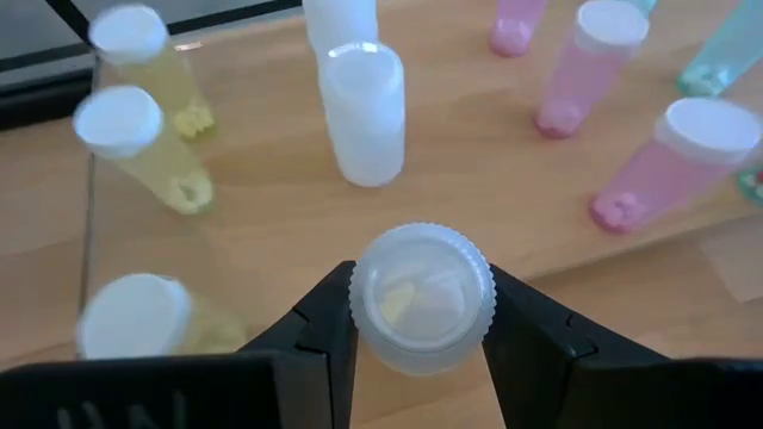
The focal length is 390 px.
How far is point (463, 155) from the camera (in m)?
0.20
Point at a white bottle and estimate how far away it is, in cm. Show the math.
Position in the image: (420, 297)
Edges: (371, 245), (475, 350)
Apparent size = √((475 - 371)² + (350 - 245)²) = 148 px
Actual size ≈ 3.4 cm
Depth = focal length · actual size / apparent size = 390 · 3.4 / 148 = 9.0 cm
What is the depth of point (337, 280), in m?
0.09
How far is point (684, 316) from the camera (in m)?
0.20
